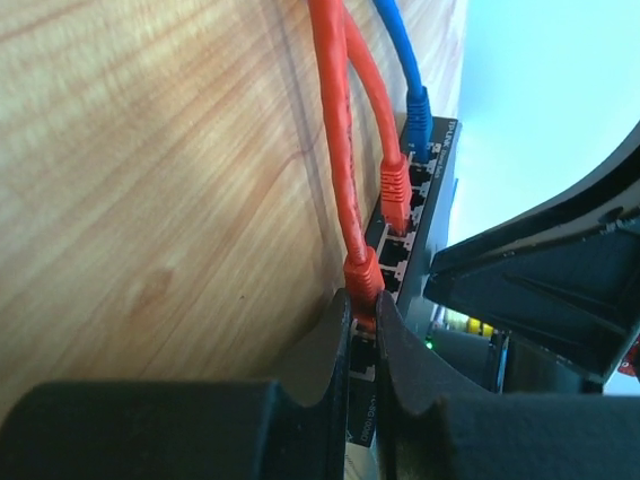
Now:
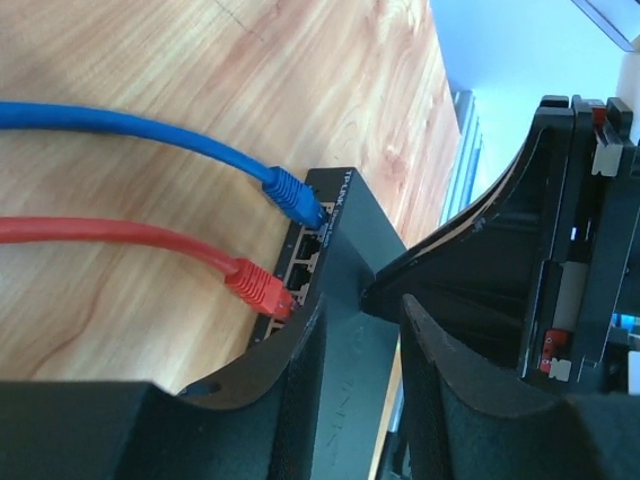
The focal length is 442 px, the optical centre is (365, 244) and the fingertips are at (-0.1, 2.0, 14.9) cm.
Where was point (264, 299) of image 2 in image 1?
[404, 200]
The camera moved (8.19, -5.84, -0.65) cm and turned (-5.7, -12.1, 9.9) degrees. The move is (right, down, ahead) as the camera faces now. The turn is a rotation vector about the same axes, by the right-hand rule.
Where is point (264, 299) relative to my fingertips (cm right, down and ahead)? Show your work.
In image 1: (404, 200)
Lens distortion: small
Without the rotation = (404, 200) rotated by (5.7, 12.1, -9.9) degrees = (490, 138)
Shift in x = 490 - 264 = 226 px
Pixels from centre = 490 - 365 = 125 px
Depth = (focal length × move right - pixels from centre × move ahead) / shift = (442 × 8.19 - 125 × (-0.65)) / 226 = (3619.98 - (-81.25)) / 226 = 3701.23 / 226 = 16.4 cm
Right of the camera = (x - centre x) × depth / focal length = (264 - 365) × 16.4 / 442 = -3.7 cm
Down from the camera = (y - centre y) × depth / focal length = (299 - 244) × 16.4 / 442 = 2.0 cm
Offset = (right, down, depth) - fingertips = (-3.7, 2.0, 16.4) - (-0.1, 2.0, 14.9) = (-3.6, 0.0, 1.5) cm
Between the fingers? maybe
